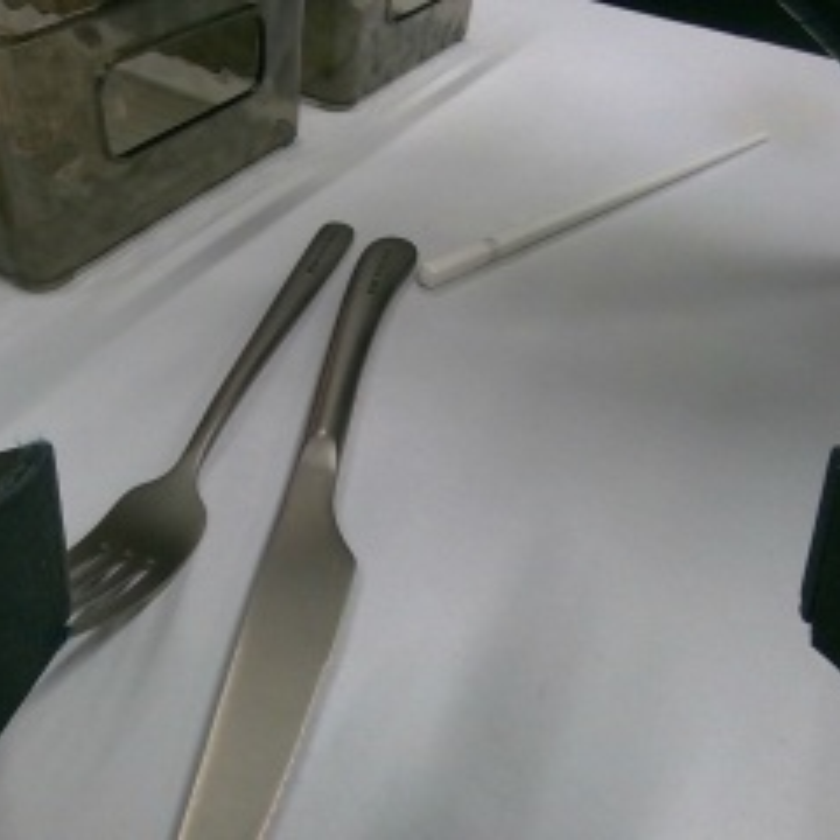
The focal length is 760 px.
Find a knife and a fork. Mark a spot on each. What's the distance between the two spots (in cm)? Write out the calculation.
Knife: pixel (309, 568), depth ≈ 17.7 cm
Fork: pixel (134, 551), depth ≈ 17.5 cm
Gap in the image plane ≈ 4.0 cm
Depth gap = 17.7 − 17.5 = 0.2 cm
Distance = √(gap in the image plane² + depth gap²) = √(4.0² + 0.2²) = 4.0 cm
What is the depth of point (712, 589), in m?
0.19
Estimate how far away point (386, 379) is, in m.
0.23
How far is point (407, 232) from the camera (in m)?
0.29
